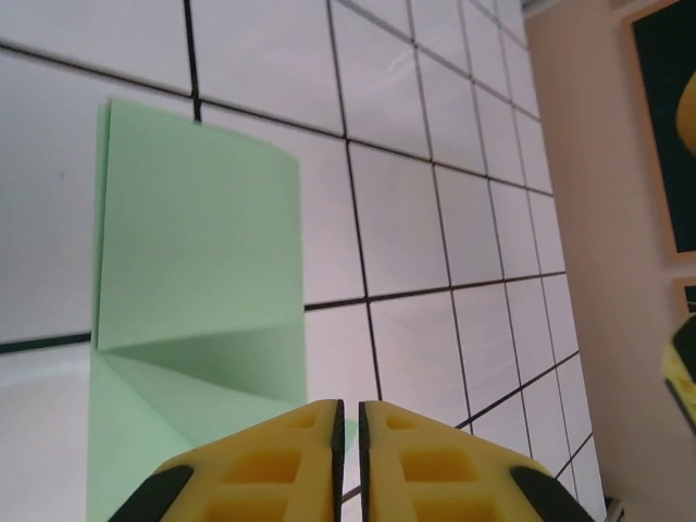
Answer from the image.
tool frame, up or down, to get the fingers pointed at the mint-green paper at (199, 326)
Move down.

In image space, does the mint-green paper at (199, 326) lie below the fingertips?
No.

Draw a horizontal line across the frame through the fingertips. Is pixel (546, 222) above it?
Yes.

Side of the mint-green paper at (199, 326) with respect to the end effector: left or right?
It's left for the mint-green paper at (199, 326).

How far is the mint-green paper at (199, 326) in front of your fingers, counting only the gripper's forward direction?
Close to 7.9 cm.

